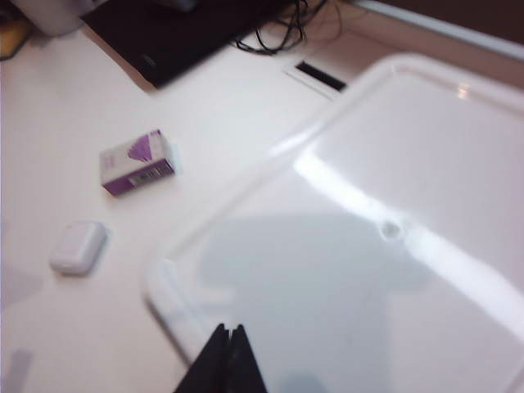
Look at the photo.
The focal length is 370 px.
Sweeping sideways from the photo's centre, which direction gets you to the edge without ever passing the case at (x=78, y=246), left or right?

right

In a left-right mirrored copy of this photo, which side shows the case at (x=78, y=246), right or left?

right

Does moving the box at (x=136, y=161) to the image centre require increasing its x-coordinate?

yes

